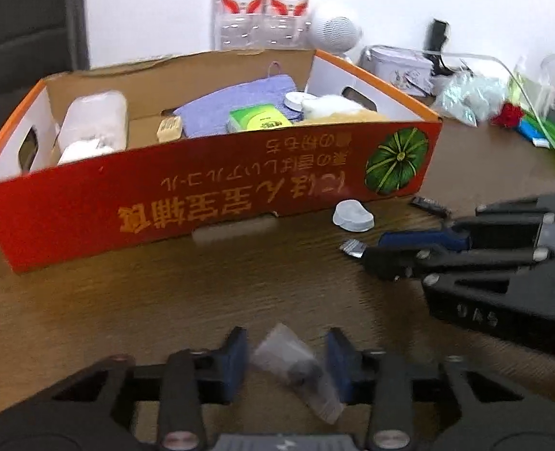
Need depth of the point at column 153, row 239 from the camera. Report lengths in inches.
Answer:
8.8 in
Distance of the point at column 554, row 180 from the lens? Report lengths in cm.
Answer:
36.6 cm
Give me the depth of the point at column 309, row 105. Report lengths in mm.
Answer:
313 mm
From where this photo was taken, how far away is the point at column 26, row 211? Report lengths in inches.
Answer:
6.7 in
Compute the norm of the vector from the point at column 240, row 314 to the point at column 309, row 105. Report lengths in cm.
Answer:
20.6 cm
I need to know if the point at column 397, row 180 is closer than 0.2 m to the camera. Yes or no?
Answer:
no
